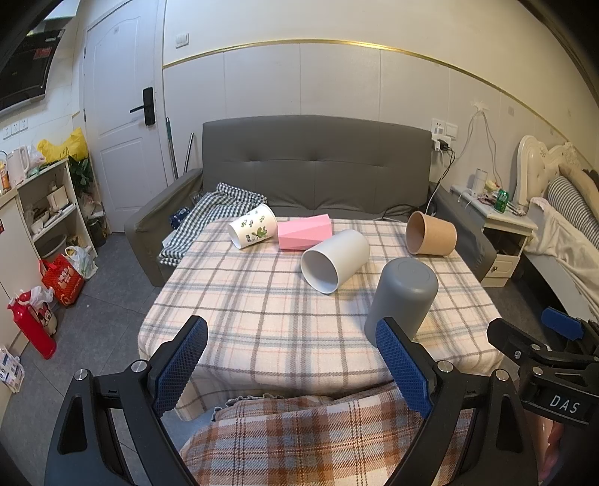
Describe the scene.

A table with a plaid cloth stands in front of a grey sofa in a small room, with several cup-like objects and a pink item on it. A white door and cluttered shelves are on the left, and a bedside table and part of a bed are on the right. Black gripper arms with blue pads reach in from the bottom.

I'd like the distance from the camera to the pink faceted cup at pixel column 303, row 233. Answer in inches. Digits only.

15.9

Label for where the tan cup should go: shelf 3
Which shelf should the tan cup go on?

Shelf 3

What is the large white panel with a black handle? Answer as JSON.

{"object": "door"}

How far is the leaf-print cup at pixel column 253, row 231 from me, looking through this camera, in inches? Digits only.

16.6

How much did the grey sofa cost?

Can't tell from the photo.

